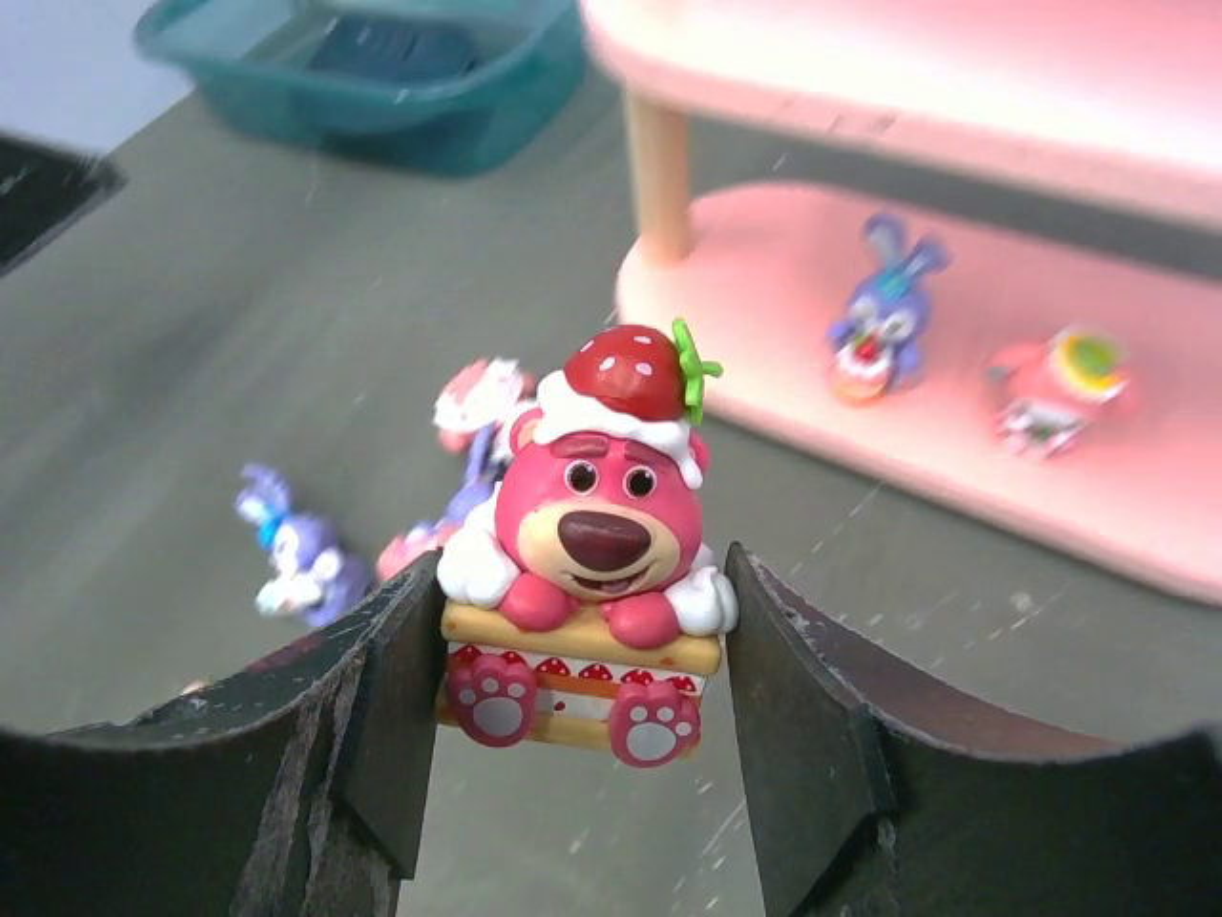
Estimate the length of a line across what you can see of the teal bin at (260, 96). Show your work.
Physical size ≈ 30.1 cm
Edges: (197, 87), (573, 87)
Size in pixels = 573 - 197 = 376 px
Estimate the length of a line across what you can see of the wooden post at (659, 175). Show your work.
Physical size ≈ 3.0 cm
Edges: (632, 177), (687, 174)
Size in pixels = √((687 - 632)² + (177 - 174)²) = 55 px
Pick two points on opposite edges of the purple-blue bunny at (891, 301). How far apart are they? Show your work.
Physical size ≈ 3.6 cm
Edges: (855, 289), (931, 315)
Size in pixels = √((931 - 855)² + (315 - 289)²) = 80 px
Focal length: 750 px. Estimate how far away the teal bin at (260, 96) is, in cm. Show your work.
Depth = focal length · physical size / size in pixels = 750 · 30.1 / 376 = 60.0 cm
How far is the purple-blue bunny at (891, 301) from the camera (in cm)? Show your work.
Depth = focal length · physical size / size in pixels = 750 · 3.6 / 80 = 33.8 cm
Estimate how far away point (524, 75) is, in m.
0.507
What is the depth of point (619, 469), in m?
0.121
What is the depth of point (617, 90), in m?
0.615
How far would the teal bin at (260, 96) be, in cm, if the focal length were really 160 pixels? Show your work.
Depth = focal length · physical size / size in pixels = 160 · 30.1 / 376 = 12.8 cm
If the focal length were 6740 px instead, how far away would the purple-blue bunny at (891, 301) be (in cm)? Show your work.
Depth = focal length · physical size / size in pixels = 6740 · 3.6 / 80 = 303.3 cm
